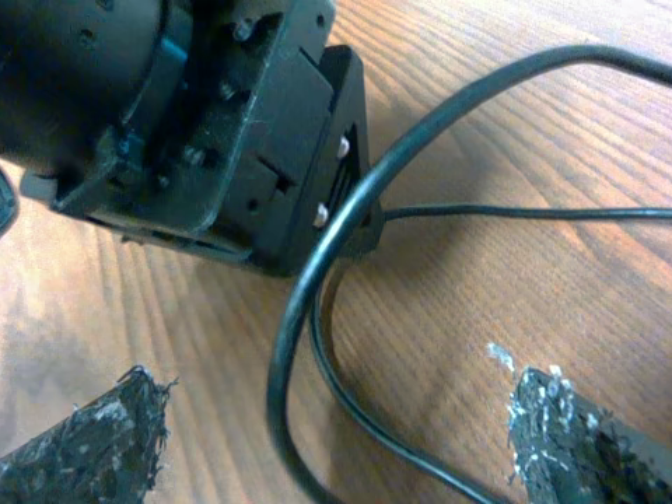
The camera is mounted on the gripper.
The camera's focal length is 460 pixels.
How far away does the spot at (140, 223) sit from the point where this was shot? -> 4.0 inches
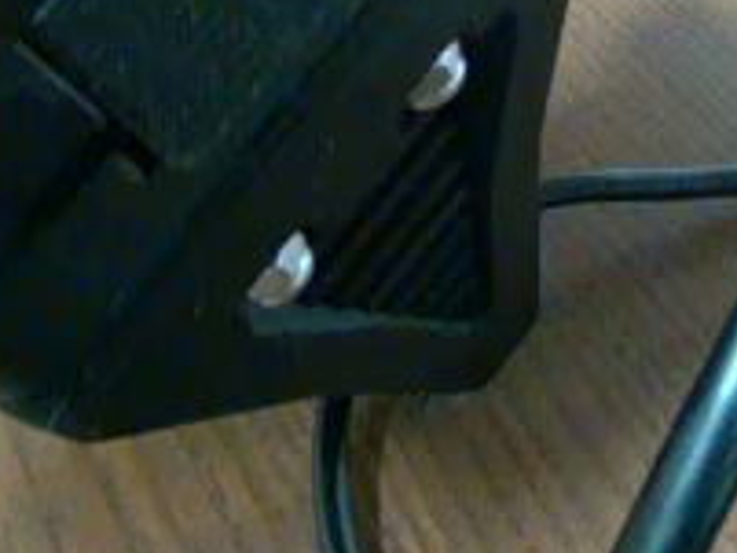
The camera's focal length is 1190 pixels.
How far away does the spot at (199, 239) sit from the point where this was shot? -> 3.5 inches
